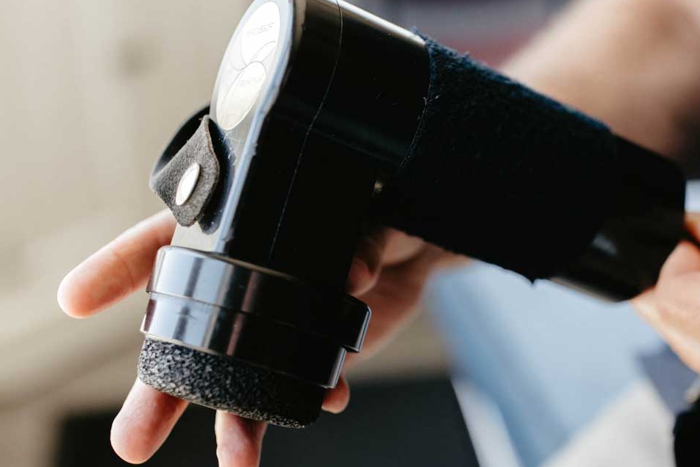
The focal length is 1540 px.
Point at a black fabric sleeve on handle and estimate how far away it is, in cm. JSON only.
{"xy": [501, 170], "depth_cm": 51.6}
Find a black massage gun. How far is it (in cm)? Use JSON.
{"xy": [354, 170], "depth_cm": 49.5}
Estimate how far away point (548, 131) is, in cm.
52.6
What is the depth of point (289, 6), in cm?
47.5
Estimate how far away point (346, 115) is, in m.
0.483
